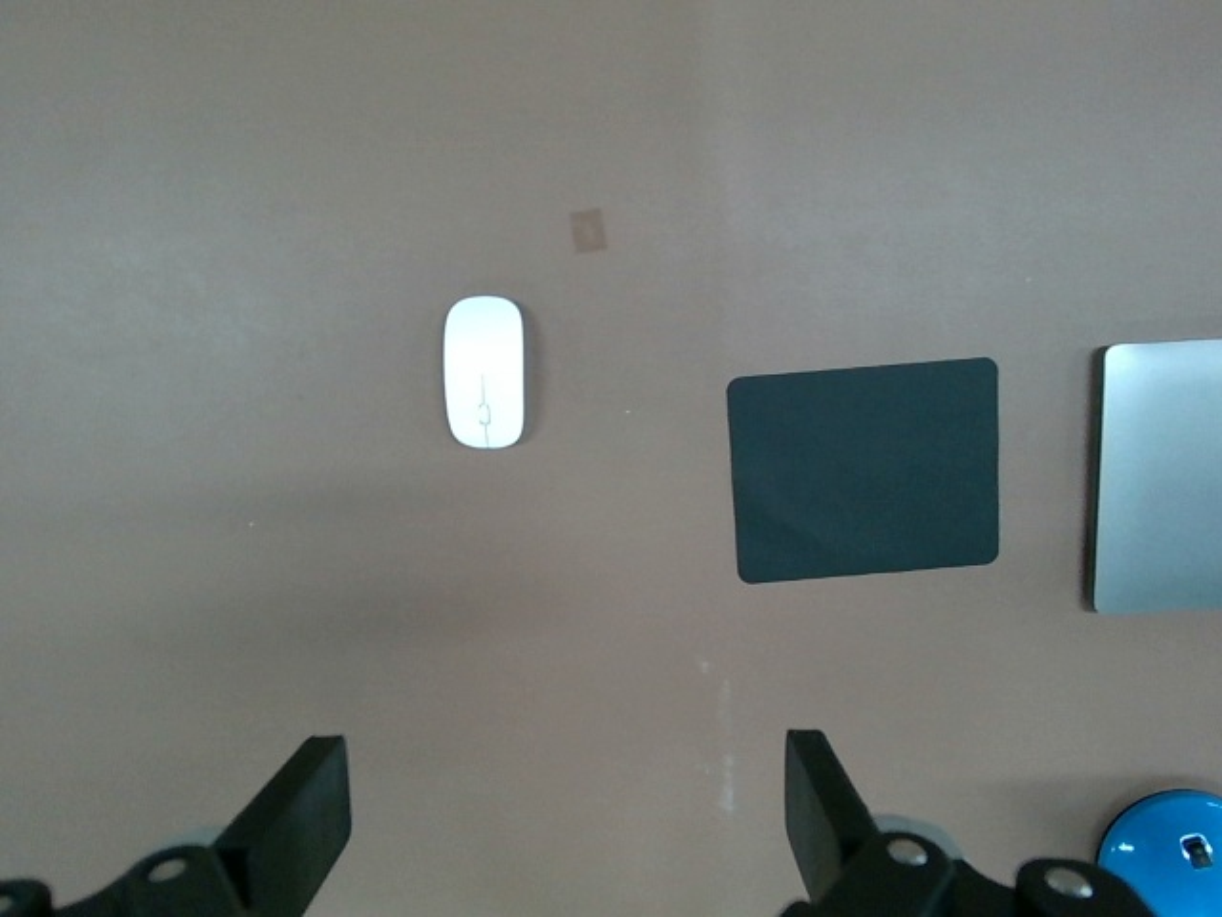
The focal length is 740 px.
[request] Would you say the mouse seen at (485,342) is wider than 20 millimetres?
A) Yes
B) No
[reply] A)
